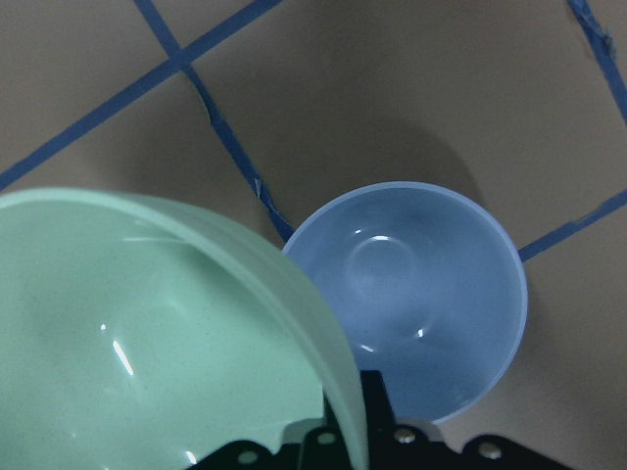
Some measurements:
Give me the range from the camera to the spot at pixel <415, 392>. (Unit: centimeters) 29.0
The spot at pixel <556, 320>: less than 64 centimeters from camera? yes
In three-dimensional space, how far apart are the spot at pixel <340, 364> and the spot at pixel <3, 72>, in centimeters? 30.9
